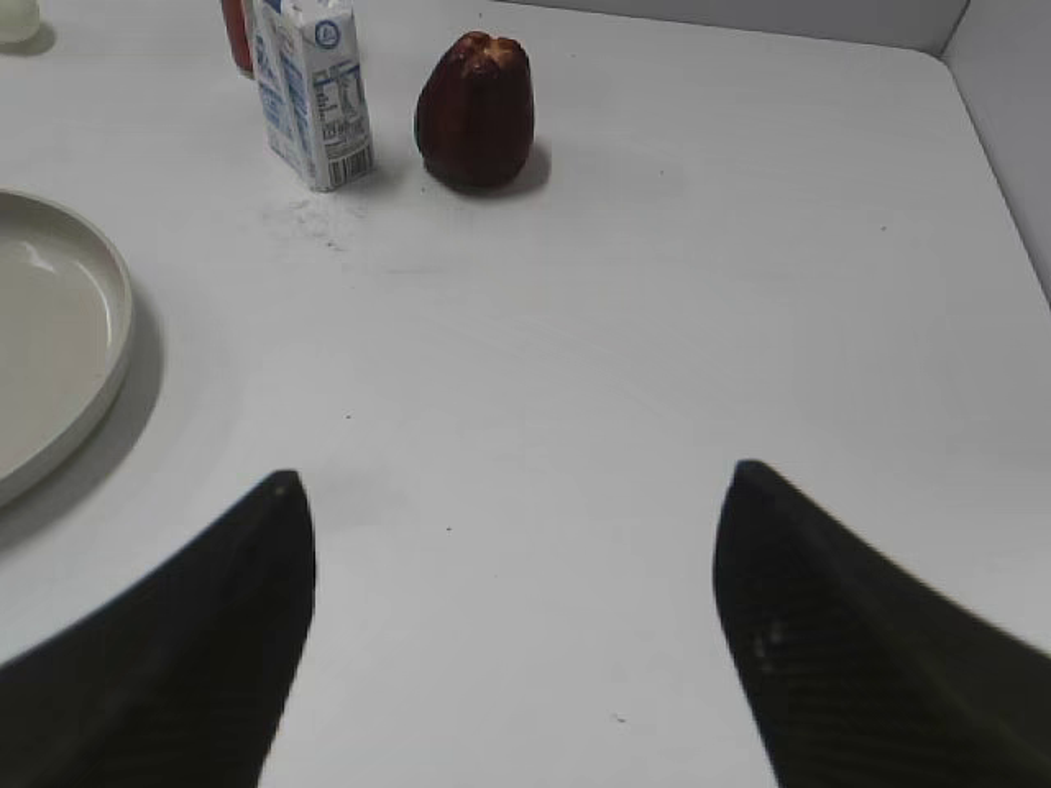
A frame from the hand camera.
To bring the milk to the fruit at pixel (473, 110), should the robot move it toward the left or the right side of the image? right
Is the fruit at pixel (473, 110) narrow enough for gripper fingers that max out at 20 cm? Yes
